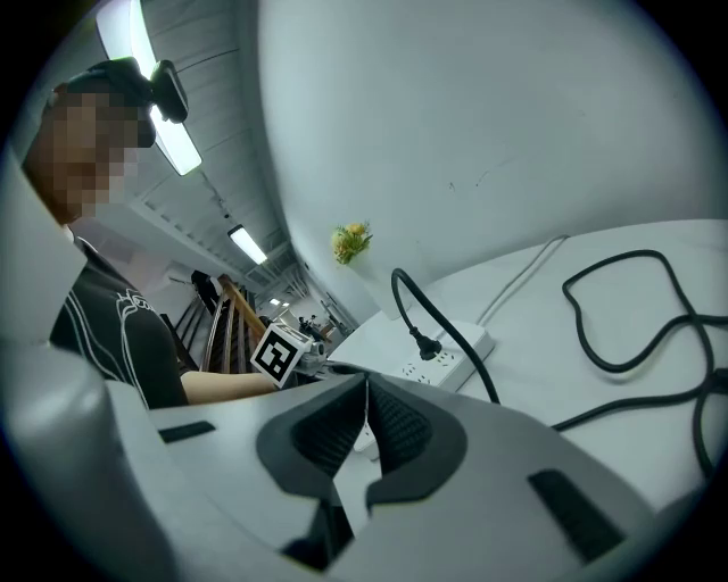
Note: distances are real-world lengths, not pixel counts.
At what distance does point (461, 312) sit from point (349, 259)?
33.2cm

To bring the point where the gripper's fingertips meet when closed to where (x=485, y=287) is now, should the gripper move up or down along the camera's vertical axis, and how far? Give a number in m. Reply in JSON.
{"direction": "up", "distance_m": 0.061}

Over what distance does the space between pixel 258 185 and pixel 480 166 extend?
7.812 feet

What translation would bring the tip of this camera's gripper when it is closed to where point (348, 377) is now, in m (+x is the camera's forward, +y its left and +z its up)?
(-0.004, 0.004, -0.003)

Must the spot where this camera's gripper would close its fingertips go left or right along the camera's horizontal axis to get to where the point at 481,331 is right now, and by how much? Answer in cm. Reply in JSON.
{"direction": "right", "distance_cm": 16.0}

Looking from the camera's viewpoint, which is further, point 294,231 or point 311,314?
point 311,314

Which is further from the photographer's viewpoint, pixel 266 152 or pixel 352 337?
pixel 266 152

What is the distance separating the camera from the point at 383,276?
1.745ft

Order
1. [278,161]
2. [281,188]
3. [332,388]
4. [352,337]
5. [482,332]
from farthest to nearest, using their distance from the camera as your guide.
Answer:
[281,188] → [278,161] → [352,337] → [482,332] → [332,388]

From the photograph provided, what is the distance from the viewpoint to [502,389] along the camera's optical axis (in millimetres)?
138

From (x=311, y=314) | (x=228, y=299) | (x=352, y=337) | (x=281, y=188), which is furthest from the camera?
(x=311, y=314)

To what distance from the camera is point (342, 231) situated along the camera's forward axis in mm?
484

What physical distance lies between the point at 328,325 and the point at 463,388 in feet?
12.860

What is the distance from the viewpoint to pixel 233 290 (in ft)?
7.418

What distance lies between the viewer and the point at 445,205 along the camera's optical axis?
0.420m

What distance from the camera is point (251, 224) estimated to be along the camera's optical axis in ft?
7.395

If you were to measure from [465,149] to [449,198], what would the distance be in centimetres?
13.3

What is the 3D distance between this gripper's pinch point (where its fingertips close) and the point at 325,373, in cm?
14.0

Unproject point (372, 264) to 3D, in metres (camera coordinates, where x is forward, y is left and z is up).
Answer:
(0.524, -0.020, 0.082)

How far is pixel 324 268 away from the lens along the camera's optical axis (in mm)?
2199

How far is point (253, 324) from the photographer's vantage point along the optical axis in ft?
7.476

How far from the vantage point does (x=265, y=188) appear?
184.3 cm

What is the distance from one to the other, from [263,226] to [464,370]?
319.7 centimetres

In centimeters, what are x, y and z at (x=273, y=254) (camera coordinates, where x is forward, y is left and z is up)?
(312.3, 183.6, 73.0)

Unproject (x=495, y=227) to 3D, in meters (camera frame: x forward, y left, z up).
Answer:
(0.345, -0.313, 0.153)

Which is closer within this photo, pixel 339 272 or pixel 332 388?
pixel 332 388

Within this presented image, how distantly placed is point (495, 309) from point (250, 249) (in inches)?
110.51
